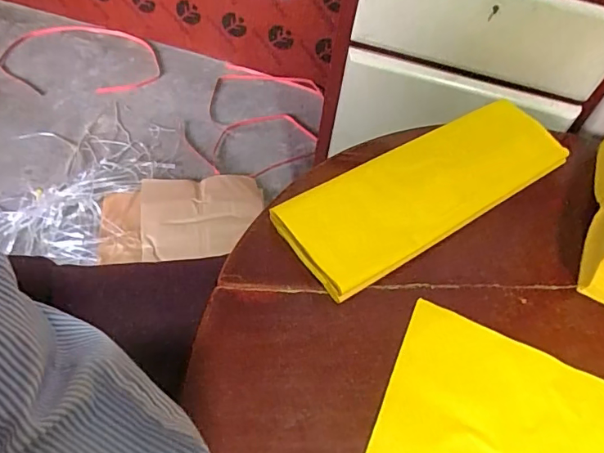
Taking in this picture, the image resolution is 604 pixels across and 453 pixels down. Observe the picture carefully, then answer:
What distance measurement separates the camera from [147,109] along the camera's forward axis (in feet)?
4.20

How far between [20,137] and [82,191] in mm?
272

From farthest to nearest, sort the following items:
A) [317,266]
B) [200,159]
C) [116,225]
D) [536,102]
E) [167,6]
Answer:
1. [167,6]
2. [200,159]
3. [116,225]
4. [536,102]
5. [317,266]

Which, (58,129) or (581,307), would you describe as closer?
(581,307)

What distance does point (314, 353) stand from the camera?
41.3 cm

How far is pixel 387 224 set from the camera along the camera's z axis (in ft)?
1.53

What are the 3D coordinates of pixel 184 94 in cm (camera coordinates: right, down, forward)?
(-33.1, -37.3, 135.0)

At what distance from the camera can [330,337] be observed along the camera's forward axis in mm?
423

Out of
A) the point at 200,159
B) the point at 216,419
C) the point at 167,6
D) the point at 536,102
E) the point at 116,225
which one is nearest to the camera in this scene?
the point at 216,419

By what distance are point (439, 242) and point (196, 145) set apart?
2.877 feet

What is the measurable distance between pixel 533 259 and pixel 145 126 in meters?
1.03

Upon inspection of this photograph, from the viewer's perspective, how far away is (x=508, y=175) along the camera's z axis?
545 mm

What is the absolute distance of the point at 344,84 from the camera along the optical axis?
29.30 inches

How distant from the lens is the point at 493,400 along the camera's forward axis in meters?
0.40

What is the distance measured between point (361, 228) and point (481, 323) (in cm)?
14.3

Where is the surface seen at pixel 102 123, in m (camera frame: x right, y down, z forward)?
(-0.514, -0.267, 1.235)

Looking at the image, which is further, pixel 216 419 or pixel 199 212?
pixel 199 212

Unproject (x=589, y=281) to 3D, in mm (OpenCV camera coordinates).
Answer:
(284, 55, 473)

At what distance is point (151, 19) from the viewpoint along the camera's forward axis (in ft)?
4.57

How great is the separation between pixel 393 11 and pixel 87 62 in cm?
104.0

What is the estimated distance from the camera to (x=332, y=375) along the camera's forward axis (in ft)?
1.32

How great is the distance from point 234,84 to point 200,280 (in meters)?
1.02

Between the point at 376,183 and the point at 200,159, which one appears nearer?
the point at 376,183
